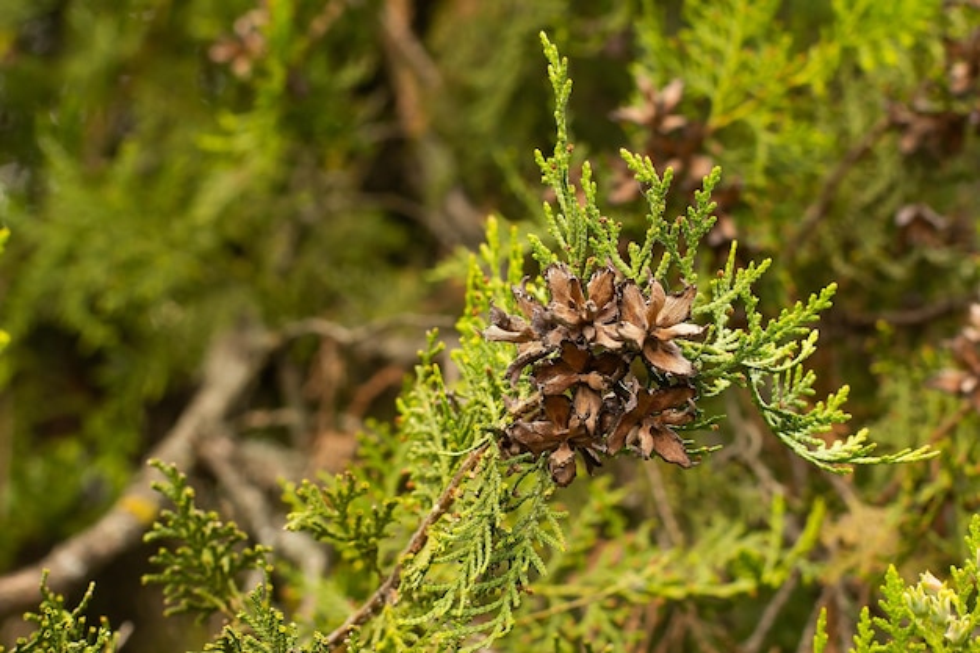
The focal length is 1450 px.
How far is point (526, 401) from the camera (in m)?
0.270
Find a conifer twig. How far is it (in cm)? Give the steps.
Location: (407, 551)
Endpoints: (335, 647), (489, 442)
Span in the image = sqrt((489 - 335)^2 + (647 - 442)^2) = 256 px
Real span ≈ 5.2 cm
Depth = focal length * real span / span in the image = 1450 * 5.2 / 256 = 29.5 cm
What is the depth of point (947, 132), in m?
0.413
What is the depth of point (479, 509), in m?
0.273
